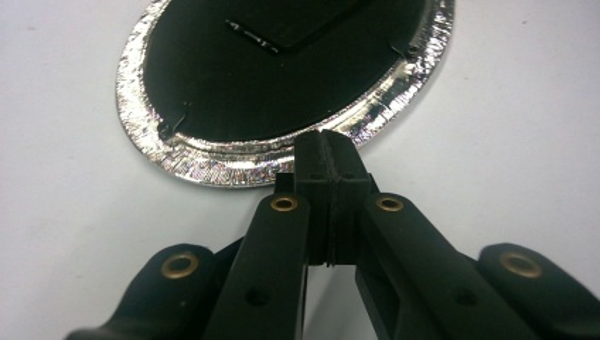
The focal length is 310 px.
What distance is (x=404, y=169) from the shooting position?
113 millimetres

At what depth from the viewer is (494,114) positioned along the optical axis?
123mm

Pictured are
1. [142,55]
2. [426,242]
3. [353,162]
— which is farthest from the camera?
[142,55]

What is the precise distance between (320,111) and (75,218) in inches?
3.71

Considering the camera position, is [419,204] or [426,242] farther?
[419,204]

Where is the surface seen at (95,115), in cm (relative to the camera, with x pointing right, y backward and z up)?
(-8.3, -12.4, 2.2)

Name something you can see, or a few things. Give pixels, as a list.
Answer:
- black film (283, 72)

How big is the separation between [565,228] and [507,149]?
0.107ft

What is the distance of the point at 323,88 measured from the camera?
0.402 ft

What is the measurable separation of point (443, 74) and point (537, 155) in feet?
0.157

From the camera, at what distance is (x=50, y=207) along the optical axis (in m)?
0.108

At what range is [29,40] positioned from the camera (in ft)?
0.465

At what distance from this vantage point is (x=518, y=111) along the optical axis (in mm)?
123

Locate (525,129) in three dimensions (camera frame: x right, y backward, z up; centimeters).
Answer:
(8.9, -12.0, 1.6)

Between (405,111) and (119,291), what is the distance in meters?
0.121

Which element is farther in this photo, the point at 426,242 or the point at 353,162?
the point at 353,162

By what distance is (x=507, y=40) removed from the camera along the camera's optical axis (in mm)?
139

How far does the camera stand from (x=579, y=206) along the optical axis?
0.106 m
